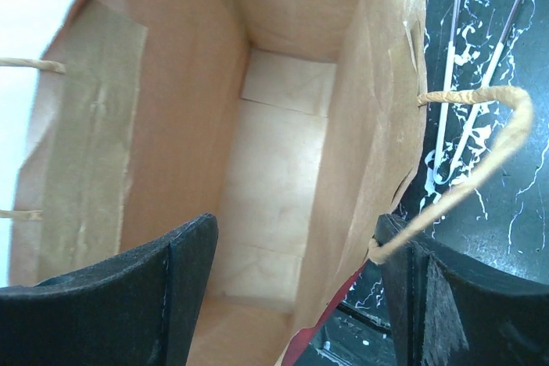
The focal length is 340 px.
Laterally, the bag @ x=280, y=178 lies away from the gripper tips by 28 millimeters left.
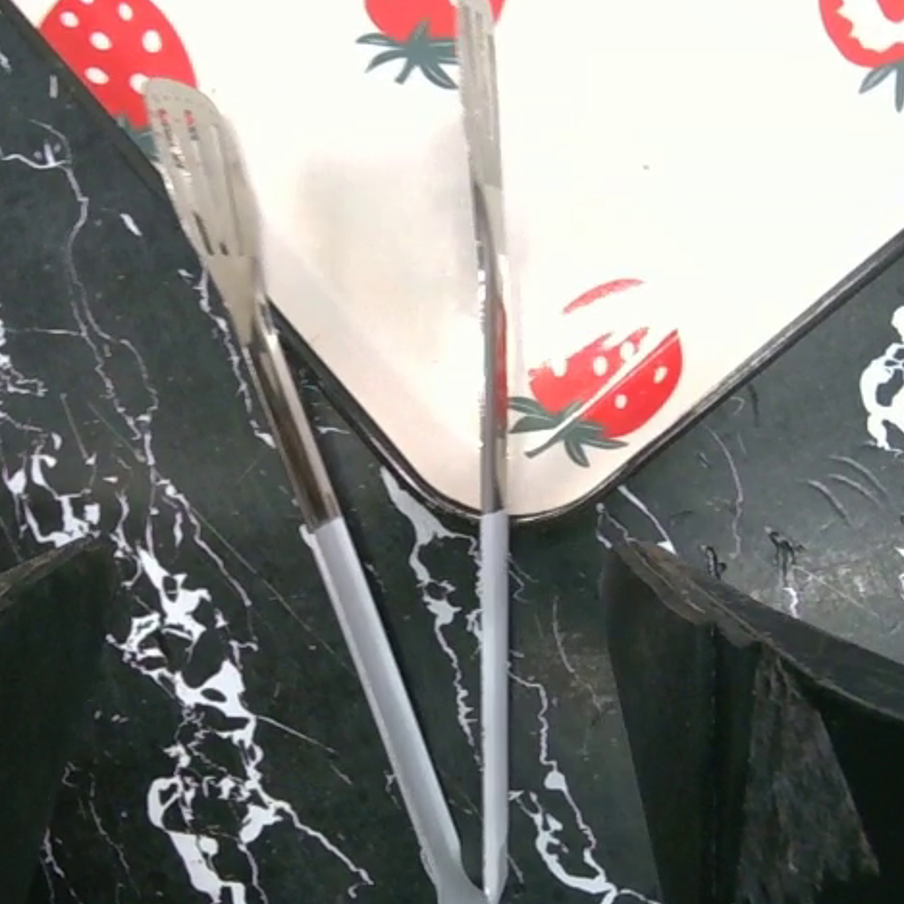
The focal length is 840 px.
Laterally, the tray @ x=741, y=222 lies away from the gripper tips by 113 millimeters right.
